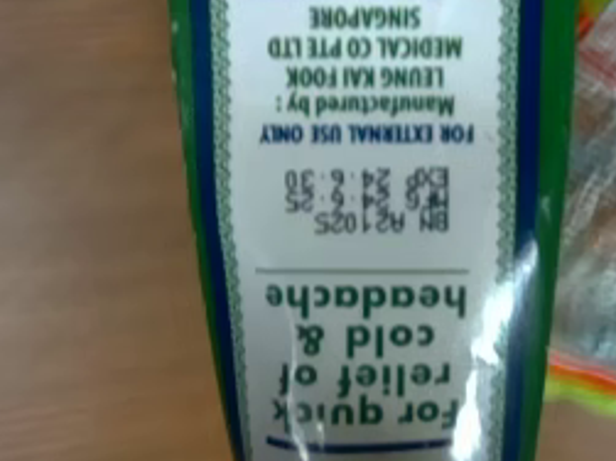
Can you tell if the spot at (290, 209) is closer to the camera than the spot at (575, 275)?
Yes
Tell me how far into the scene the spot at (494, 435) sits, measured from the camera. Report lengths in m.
0.065 metres
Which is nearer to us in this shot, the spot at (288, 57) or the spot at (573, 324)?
The spot at (288, 57)
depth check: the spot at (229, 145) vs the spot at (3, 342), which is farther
The spot at (3, 342)
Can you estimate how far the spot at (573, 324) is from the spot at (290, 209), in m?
0.144 metres
